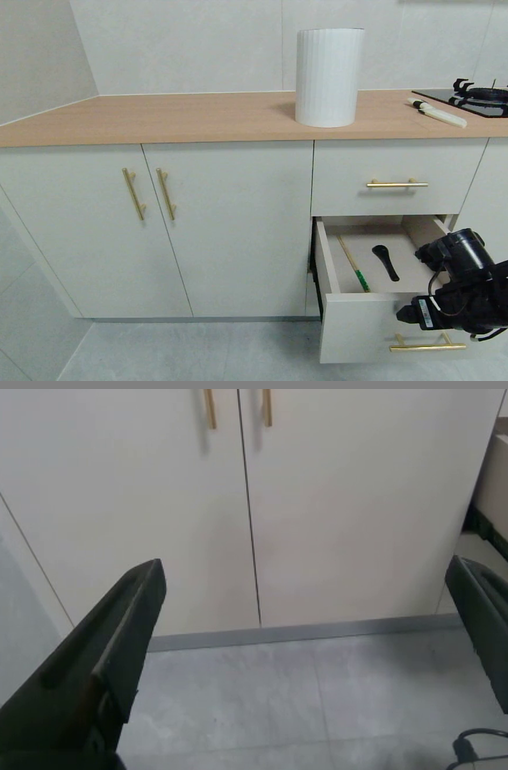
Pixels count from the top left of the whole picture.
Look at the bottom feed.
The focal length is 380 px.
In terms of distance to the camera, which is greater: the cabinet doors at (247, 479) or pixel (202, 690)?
Pixel (202, 690).

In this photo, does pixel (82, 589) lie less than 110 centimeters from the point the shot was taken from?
Yes.

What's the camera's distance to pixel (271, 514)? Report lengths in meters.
0.680 meters.

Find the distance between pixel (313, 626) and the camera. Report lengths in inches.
36.7 inches.

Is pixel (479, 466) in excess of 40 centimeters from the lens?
Yes.

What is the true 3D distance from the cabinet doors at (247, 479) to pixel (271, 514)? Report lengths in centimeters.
7.9 centimeters.

